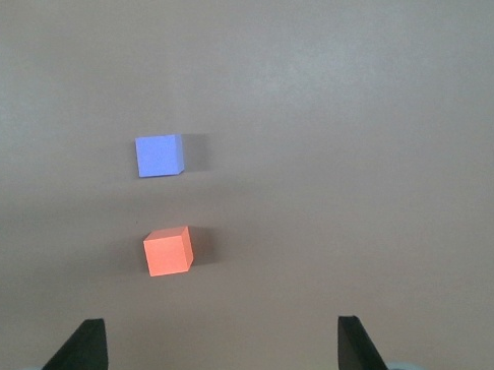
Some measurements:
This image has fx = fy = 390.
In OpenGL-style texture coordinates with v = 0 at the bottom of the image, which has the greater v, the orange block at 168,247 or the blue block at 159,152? The blue block.
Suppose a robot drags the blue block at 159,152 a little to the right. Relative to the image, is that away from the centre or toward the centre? Toward the centre.
